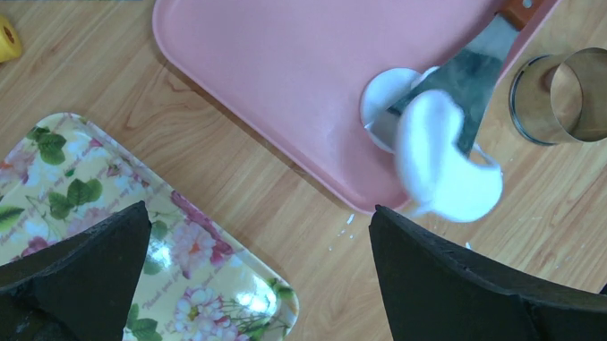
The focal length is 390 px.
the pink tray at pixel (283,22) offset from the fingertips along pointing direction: 6.6 inches
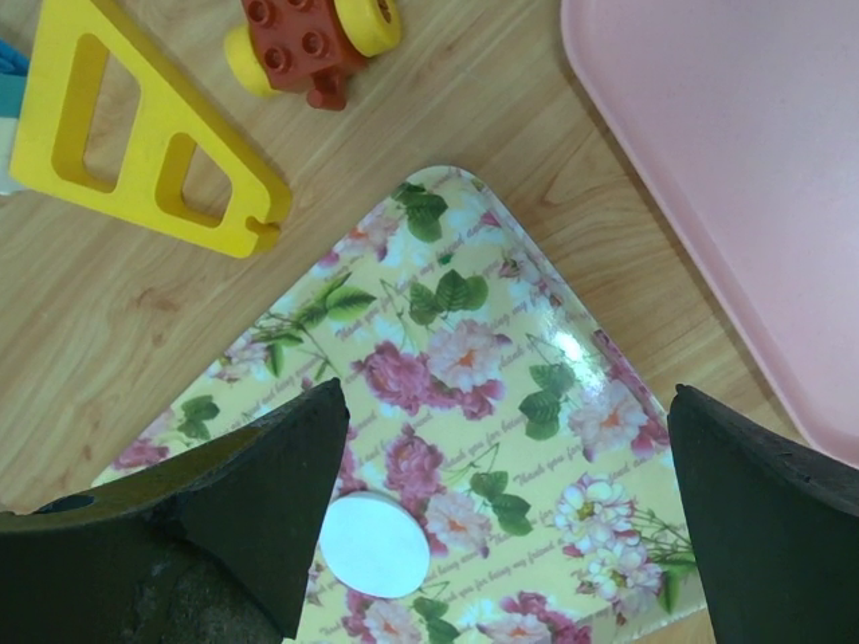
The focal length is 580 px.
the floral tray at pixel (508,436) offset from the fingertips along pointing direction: 1.7 inches
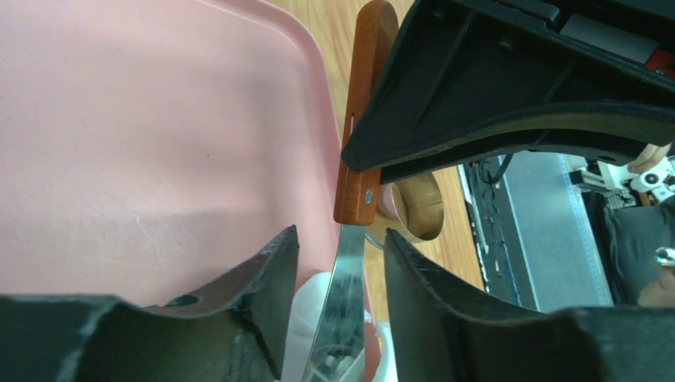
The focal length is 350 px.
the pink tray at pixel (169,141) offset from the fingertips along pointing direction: 1.9 inches
